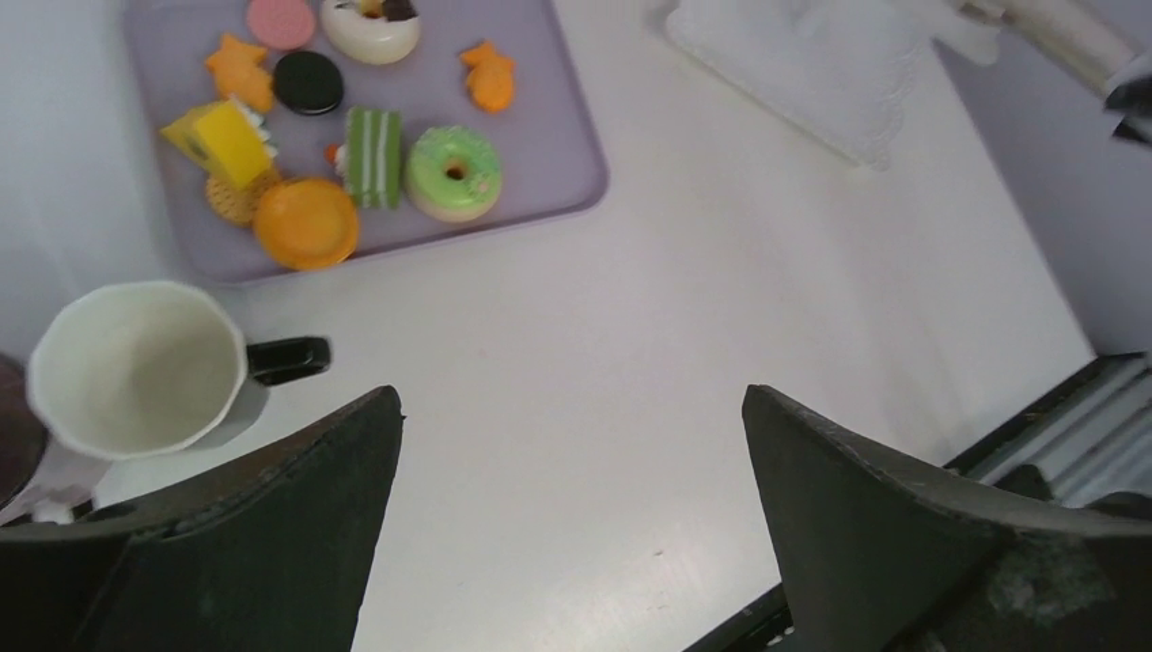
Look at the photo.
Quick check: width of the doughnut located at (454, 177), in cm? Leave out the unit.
6.7
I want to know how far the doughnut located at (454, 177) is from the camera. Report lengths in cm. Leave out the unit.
41.8
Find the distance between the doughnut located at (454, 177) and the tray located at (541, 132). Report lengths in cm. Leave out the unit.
8.9
